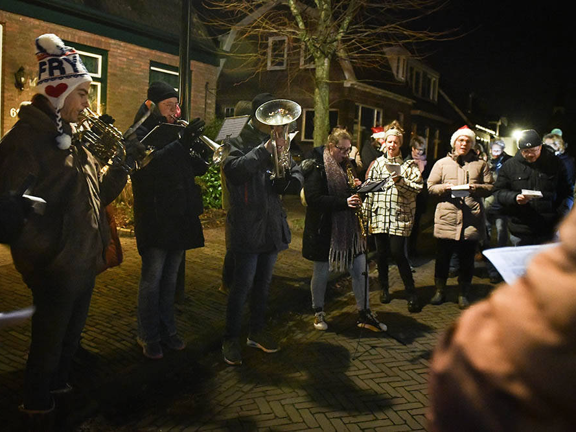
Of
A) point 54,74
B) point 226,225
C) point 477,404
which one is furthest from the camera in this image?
point 226,225

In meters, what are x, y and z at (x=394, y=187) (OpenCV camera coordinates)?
(1.32, -0.35, 6.47)

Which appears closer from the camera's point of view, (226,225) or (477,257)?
(226,225)

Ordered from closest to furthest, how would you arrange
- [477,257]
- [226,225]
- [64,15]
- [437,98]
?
[226,225] → [477,257] → [64,15] → [437,98]

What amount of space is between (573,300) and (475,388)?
0.25 meters

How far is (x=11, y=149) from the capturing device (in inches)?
118

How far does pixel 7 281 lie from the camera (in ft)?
20.2

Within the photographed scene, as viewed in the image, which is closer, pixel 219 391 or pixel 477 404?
pixel 477 404

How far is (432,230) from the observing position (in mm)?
12607

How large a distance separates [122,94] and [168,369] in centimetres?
1019

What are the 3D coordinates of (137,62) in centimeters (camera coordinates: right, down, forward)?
(-384, -393, 1341)

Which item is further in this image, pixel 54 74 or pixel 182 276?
pixel 182 276

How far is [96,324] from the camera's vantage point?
5.02m

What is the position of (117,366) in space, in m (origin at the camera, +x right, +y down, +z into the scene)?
(-1.37, 1.21, 4.21)

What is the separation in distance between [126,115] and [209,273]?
7.58 metres

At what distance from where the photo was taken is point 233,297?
465cm

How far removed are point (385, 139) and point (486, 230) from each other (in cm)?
202

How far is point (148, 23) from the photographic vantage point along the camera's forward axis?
45.6 feet

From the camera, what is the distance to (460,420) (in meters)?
0.99

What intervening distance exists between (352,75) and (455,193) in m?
19.2

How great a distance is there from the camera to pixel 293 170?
488cm

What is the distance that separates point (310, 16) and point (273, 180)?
34.1 ft

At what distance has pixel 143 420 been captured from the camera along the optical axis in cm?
365
